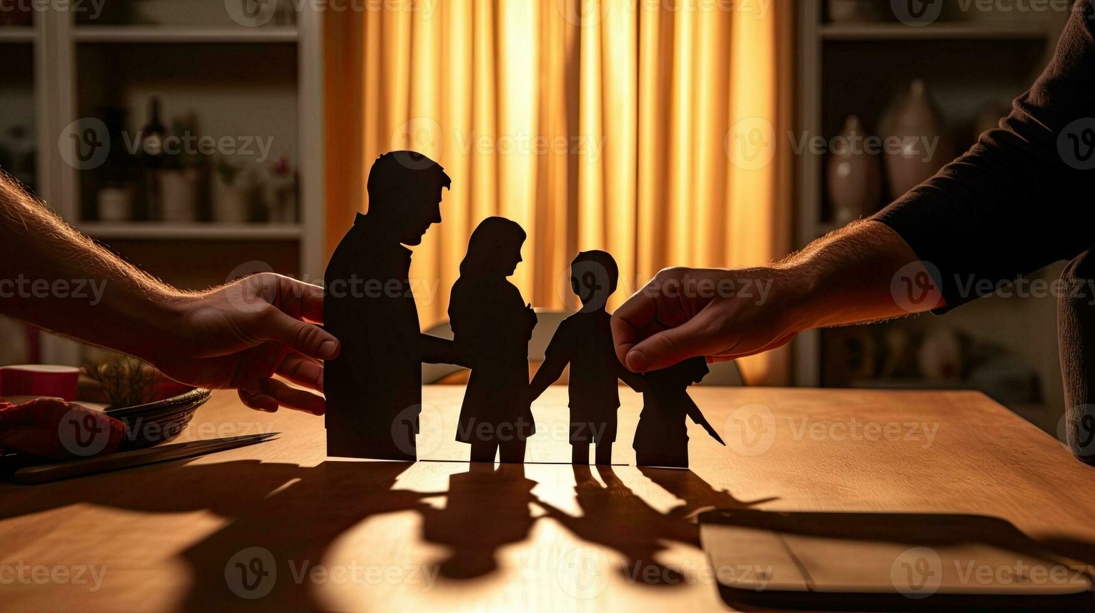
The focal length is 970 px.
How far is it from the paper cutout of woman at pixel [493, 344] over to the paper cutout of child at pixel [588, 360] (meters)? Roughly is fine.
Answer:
0.10 meters
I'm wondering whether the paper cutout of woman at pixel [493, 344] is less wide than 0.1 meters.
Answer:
Yes
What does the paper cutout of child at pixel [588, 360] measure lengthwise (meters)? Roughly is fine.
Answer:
0.21 meters
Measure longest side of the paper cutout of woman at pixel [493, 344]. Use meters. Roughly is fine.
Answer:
0.24 meters
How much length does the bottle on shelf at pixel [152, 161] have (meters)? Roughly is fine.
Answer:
0.25 meters
